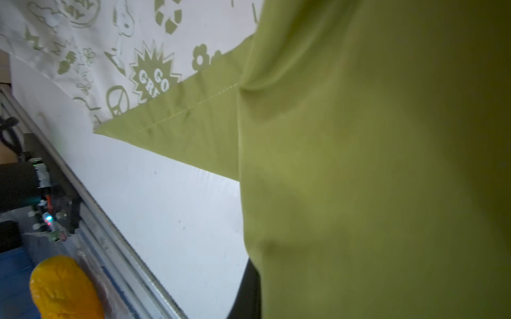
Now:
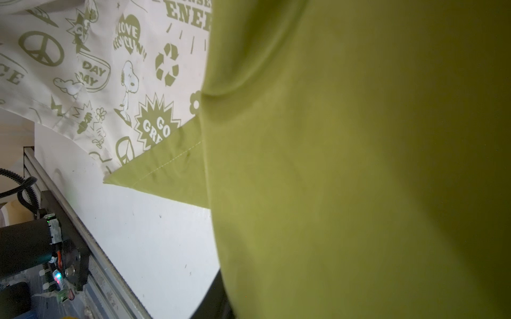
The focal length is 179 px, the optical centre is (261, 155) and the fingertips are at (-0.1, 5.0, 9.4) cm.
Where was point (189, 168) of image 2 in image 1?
[188, 128]
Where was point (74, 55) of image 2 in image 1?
out of view
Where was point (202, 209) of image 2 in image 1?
[199, 170]
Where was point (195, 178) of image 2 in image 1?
[194, 138]
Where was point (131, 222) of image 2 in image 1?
[124, 176]
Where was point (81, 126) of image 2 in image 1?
[62, 66]
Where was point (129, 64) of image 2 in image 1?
[122, 1]
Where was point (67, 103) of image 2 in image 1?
[45, 35]
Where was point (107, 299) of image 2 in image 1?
[99, 243]
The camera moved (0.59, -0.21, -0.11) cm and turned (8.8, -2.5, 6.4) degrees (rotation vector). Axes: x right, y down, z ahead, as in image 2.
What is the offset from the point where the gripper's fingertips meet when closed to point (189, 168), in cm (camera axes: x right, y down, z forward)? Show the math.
Match in image 1: (188, 128)
Lens distortion: small
Without the rotation = (188, 128) rotated by (-8.8, 2.5, -6.4) degrees = (197, 164)
Disparity in x = 197 − 189 = 8 px, too small to triangulate
Estimated depth ≈ 12.6 cm
Right of the camera = (x − centre x) × depth / focal length = (189 − 261) × 12.6 / 179 = -5.1 cm
Down from the camera = (y − centre y) × depth / focal length = (168 − 155) × 12.6 / 179 = 0.9 cm
From the fingertips = (right, down, depth) − fingertips = (-5.1, 0.9, 12.6) − (-0.1, 5.0, 9.4) = (-5.0, -4.1, 3.2) cm
Between the fingers? no
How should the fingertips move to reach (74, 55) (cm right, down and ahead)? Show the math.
Match in image 1: out of view, so can't triangulate
Estimated depth ≈ 18.8 cm
Right of the camera ≈ -19.8 cm
Down from the camera ≈ -9.9 cm
From the fingertips = (right, down, depth) − fingertips = (-19.8, -9.9, 18.8) − (-0.1, 5.0, 9.4) = (-19.7, -14.9, 9.4) cm
Between the fingers? no
